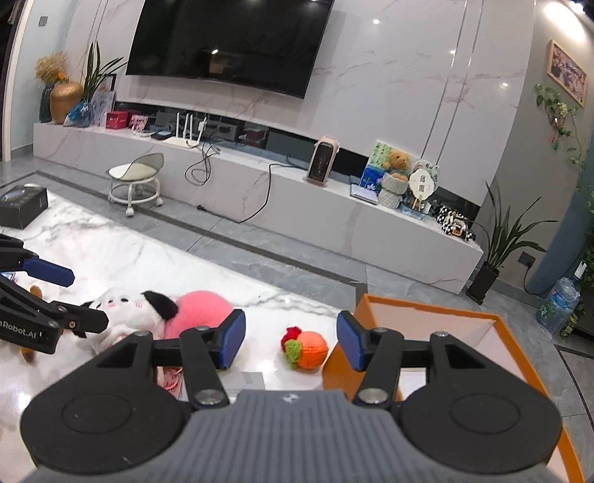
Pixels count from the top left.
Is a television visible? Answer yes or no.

Yes.

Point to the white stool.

<136, 182>

